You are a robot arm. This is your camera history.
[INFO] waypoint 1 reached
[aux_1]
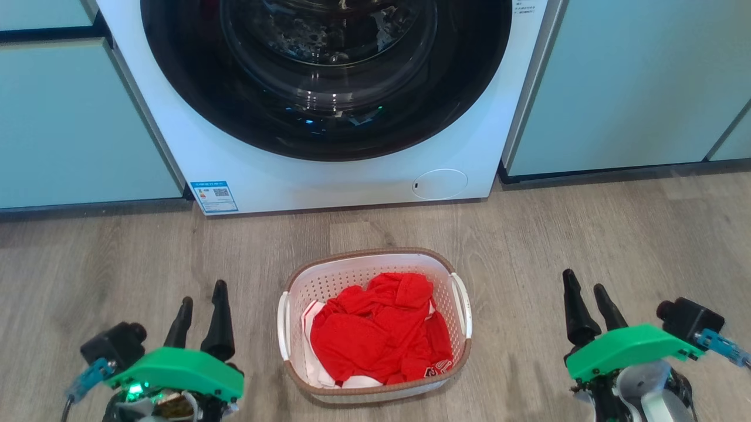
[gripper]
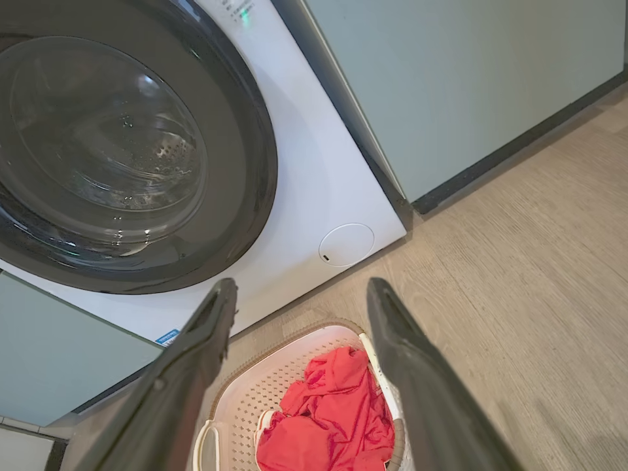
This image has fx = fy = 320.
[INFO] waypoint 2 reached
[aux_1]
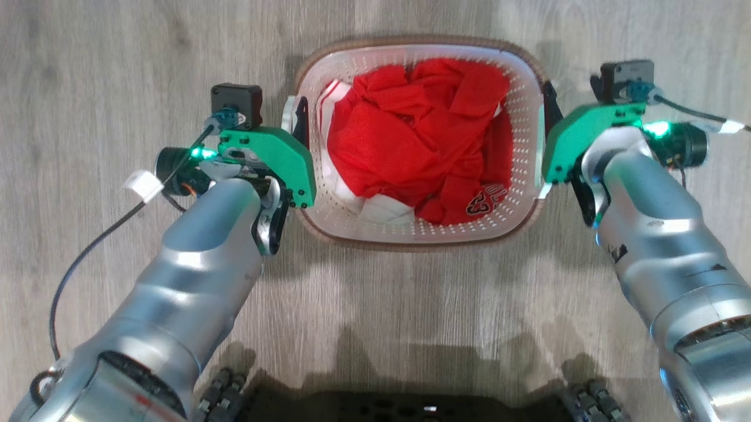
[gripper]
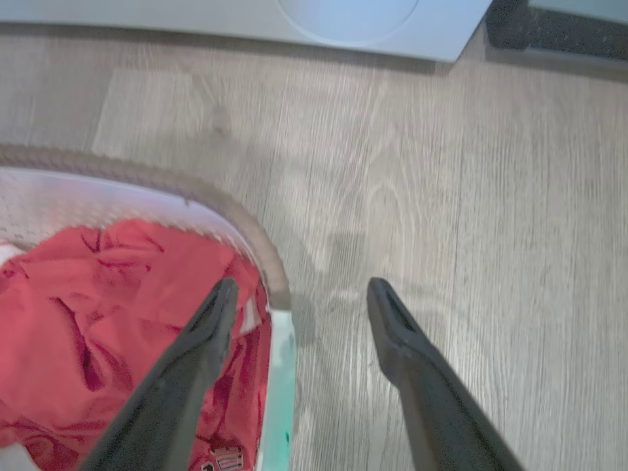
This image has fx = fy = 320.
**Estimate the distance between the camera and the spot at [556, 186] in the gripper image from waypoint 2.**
31.5 cm.

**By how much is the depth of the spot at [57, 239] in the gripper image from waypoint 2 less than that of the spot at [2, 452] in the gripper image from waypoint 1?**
60.2 cm.

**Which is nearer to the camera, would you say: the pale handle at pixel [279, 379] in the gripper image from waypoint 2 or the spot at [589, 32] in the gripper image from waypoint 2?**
The pale handle at pixel [279, 379] in the gripper image from waypoint 2.

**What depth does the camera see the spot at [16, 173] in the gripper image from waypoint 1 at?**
43.7 cm.

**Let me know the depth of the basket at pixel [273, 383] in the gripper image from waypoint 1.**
53.8 cm.

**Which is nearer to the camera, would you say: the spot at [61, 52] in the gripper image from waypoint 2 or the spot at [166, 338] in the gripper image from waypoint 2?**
The spot at [166, 338] in the gripper image from waypoint 2.

